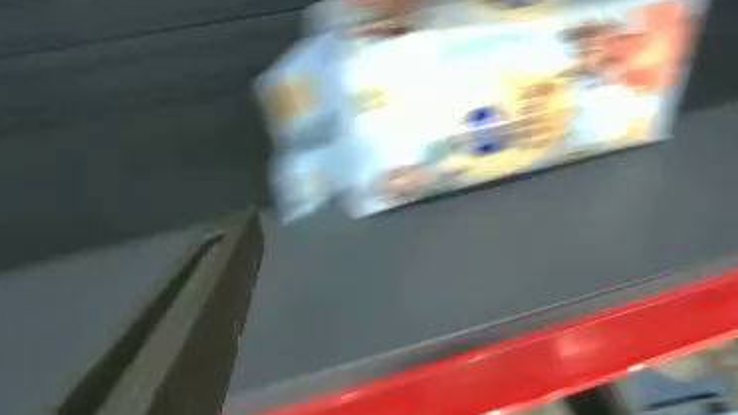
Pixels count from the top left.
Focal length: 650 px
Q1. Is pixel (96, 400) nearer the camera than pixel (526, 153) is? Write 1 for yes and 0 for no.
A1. 1

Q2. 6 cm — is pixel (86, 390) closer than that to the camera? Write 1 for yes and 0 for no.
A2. 0

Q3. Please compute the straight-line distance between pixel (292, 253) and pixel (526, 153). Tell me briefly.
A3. ~15 cm

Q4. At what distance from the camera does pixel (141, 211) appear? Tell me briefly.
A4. Looks like 44 cm.

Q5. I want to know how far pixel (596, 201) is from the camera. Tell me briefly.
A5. Estimated at 38 cm.

